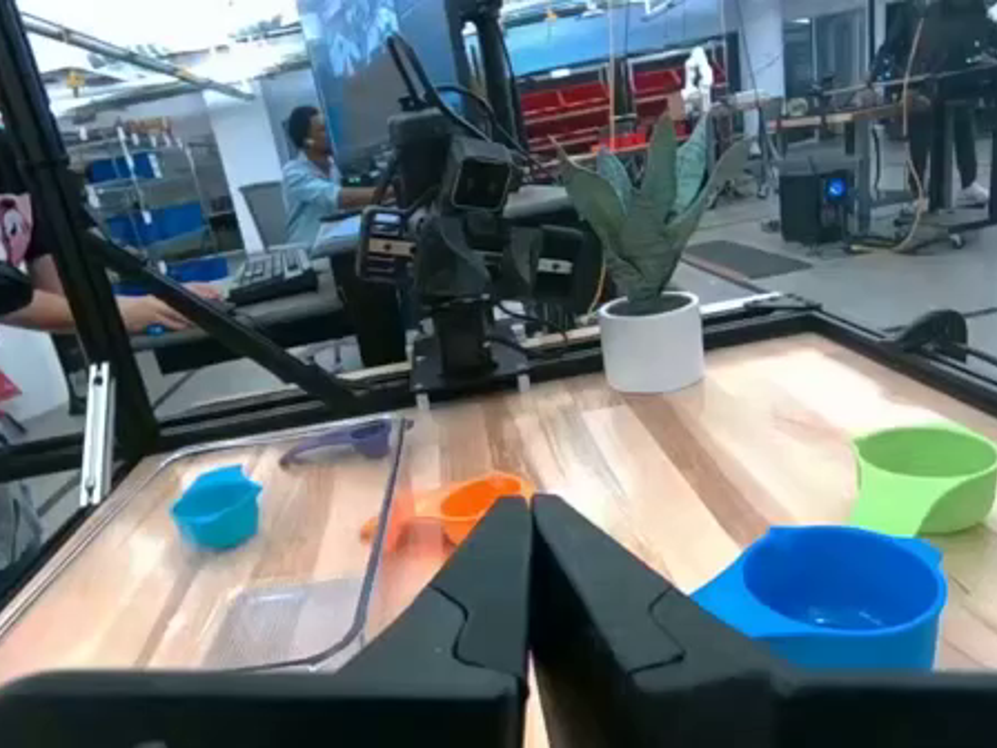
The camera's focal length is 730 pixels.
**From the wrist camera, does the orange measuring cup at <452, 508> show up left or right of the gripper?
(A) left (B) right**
A

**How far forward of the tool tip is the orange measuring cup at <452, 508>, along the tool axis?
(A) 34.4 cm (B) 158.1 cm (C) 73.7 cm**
A

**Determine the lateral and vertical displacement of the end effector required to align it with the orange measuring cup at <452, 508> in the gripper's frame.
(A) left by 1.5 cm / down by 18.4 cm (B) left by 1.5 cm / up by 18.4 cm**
A

